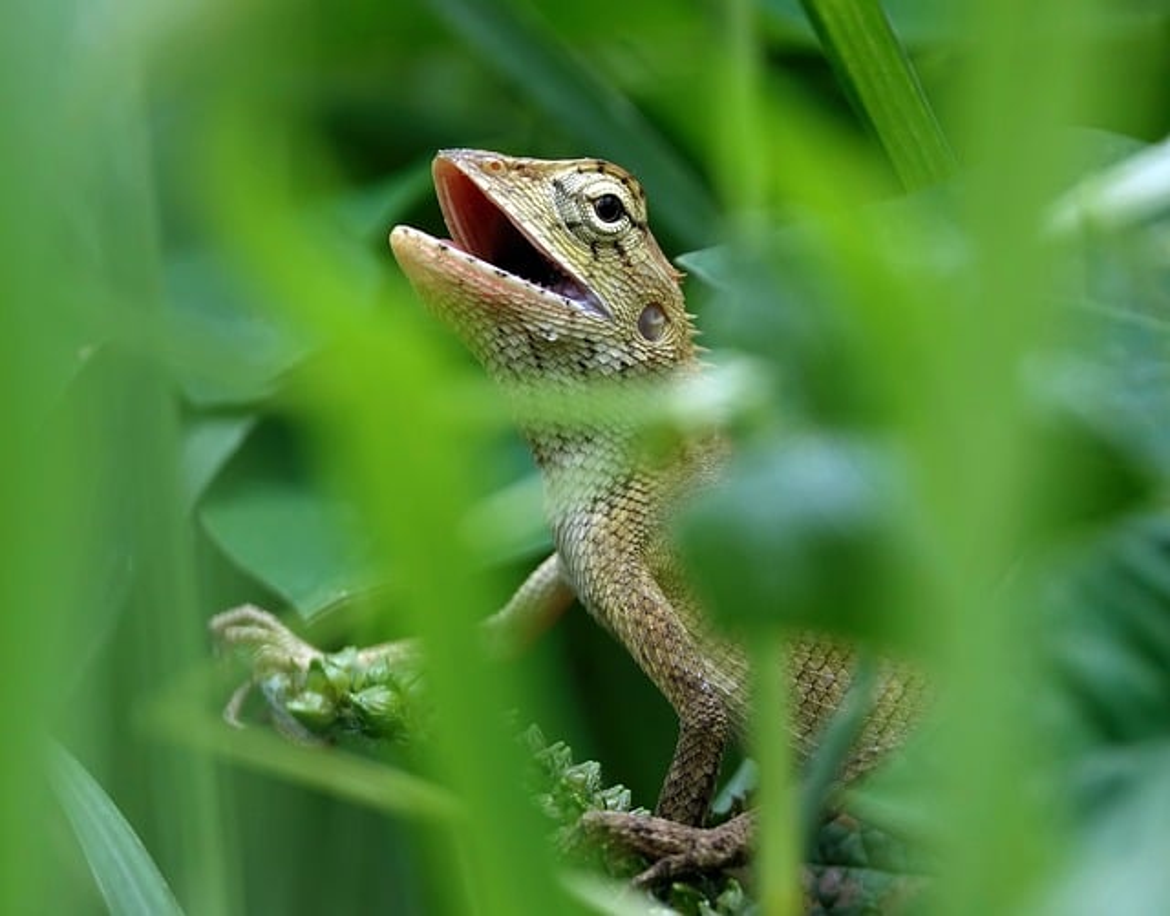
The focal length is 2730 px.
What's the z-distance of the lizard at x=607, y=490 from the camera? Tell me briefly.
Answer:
It's roughly 23.1 cm from the lens.
